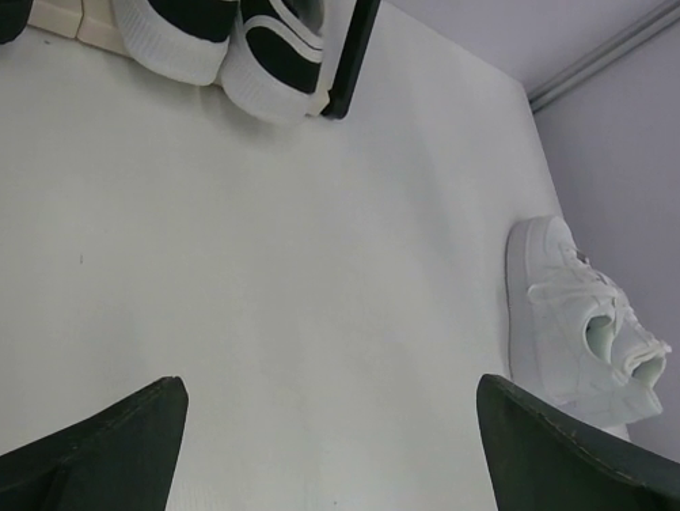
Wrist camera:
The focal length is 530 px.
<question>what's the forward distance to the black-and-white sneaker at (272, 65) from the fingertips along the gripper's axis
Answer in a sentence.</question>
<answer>Counting only the direction the gripper points, the black-and-white sneaker at (272, 65) is ahead of the jaw tips by 32.0 centimetres.</answer>
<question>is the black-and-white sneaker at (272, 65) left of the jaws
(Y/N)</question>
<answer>Y.</answer>
